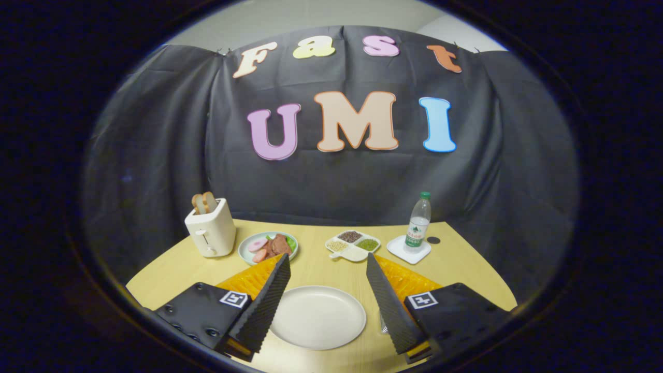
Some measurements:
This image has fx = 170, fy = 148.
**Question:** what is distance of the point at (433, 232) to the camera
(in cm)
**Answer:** ~60.8 centimeters

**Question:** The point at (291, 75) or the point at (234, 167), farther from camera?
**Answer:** the point at (234, 167)

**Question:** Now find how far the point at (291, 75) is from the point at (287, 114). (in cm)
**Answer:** ~26.7 centimeters

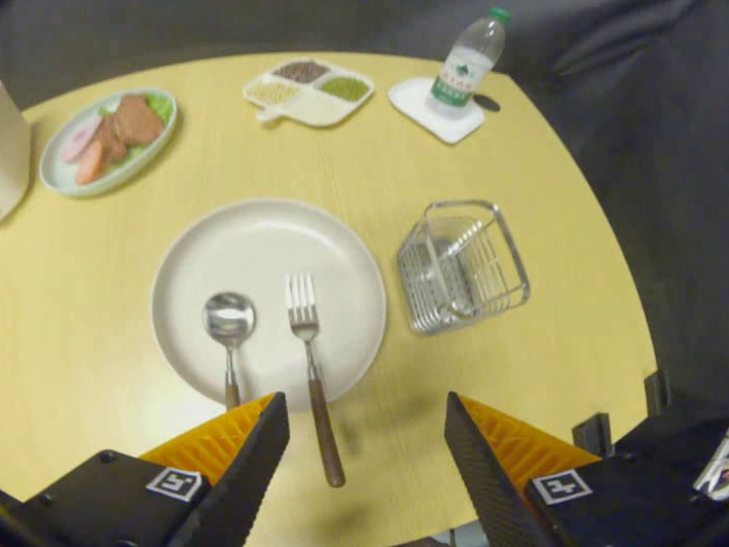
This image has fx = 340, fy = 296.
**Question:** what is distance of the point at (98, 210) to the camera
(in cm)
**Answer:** ~30.9 centimeters

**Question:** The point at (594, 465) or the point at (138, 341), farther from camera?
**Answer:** the point at (138, 341)

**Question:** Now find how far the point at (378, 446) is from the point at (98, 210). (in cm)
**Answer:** ~43.1 centimeters

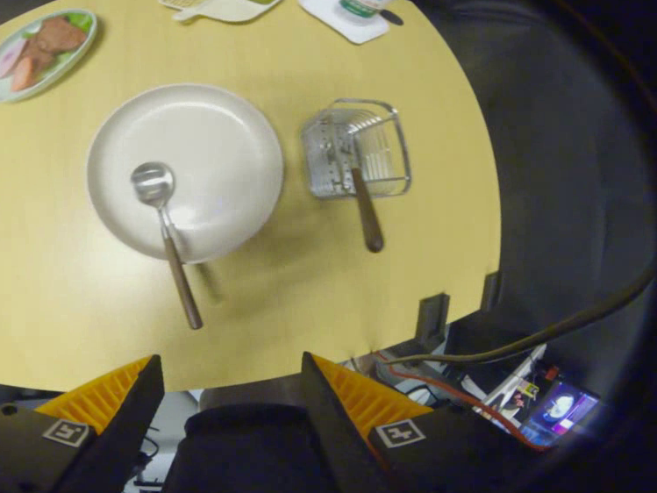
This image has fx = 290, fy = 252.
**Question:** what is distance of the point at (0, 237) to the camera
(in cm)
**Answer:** ~17.7 centimeters

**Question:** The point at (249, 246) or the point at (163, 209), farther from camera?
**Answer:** the point at (249, 246)

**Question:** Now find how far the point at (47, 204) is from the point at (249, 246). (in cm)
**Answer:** ~25.5 centimeters

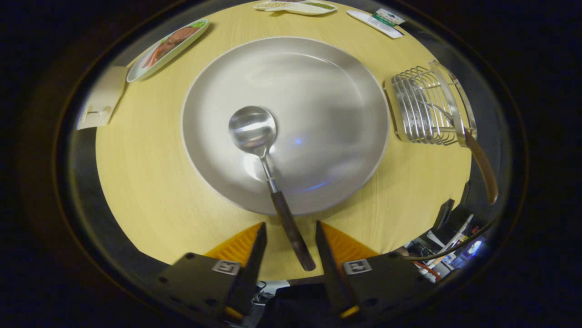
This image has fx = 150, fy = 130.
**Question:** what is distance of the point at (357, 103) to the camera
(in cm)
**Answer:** ~14.3 centimeters

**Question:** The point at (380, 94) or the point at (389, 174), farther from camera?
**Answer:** the point at (389, 174)

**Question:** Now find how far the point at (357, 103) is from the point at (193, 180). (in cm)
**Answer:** ~22.7 centimeters

